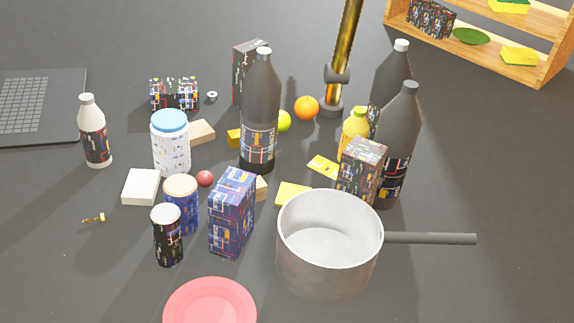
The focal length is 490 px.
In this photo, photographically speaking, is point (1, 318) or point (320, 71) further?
point (320, 71)

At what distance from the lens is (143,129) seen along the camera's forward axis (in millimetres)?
1286

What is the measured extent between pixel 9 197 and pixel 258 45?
0.697 meters

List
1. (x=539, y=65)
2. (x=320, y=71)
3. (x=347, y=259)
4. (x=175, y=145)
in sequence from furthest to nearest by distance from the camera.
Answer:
(x=539, y=65)
(x=320, y=71)
(x=175, y=145)
(x=347, y=259)

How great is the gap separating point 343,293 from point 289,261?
0.118 meters

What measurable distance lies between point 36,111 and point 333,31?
1.055 m

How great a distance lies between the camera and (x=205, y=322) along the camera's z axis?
0.874m

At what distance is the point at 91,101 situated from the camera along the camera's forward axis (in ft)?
3.483

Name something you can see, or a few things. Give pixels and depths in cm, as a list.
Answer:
- ball (204,179): 111.4 cm
- box (200,132): 125.6 cm

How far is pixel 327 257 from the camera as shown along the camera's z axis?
3.314 feet

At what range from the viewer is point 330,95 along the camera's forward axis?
136.5 centimetres

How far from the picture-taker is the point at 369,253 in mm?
998

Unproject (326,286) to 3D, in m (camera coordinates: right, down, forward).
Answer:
(0.071, 0.226, 0.889)

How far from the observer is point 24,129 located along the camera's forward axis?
4.014ft

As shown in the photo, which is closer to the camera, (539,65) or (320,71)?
(320,71)

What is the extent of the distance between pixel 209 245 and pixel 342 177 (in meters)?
0.300

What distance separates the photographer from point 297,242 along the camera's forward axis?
1033mm

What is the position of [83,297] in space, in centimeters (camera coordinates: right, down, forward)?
(-37.0, 24.6, 89.6)
